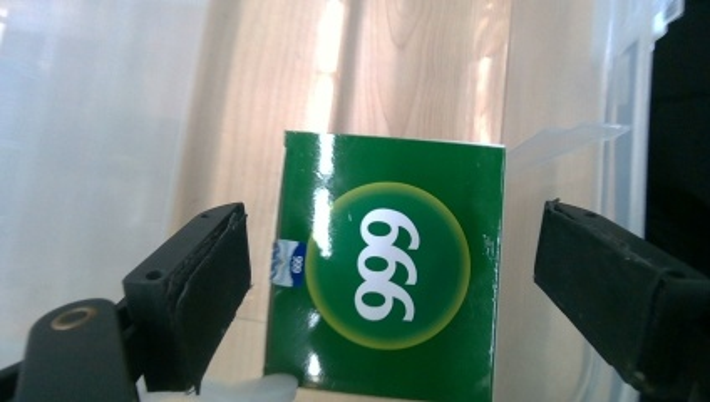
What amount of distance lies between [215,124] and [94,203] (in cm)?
8.9

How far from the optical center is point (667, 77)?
0.223m

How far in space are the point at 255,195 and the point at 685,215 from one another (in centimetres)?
27.1

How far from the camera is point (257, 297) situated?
207 mm

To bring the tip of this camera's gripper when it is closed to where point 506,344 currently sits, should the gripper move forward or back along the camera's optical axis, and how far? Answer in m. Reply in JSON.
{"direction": "forward", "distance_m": 0.083}

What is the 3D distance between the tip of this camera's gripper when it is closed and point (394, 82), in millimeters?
126

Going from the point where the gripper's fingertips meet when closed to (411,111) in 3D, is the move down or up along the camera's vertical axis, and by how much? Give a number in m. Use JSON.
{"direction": "up", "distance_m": 0.060}

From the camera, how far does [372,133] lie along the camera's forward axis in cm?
21.1

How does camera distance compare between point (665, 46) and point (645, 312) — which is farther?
point (665, 46)

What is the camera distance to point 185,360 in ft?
0.221

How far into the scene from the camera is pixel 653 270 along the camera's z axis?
6.2 cm

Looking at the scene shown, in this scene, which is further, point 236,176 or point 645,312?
point 236,176

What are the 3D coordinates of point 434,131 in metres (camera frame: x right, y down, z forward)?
(0.045, -0.040, 0.208)

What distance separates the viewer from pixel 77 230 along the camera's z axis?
220mm

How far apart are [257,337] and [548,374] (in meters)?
0.161

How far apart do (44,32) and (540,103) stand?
0.311 m

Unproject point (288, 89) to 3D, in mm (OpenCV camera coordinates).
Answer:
(-40, -67, 217)

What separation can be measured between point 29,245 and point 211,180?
0.120 metres

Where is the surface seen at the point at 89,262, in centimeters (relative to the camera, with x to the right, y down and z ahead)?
(-16.0, 3.7, 21.8)

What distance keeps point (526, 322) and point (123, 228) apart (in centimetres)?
24.0

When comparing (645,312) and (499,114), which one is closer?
(645,312)

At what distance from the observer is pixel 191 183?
21.7 cm

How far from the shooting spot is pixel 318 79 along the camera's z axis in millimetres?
216

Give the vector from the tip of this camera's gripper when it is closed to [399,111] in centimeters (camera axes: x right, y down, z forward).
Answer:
(1.6, -6.0, 9.7)

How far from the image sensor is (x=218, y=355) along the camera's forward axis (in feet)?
0.669
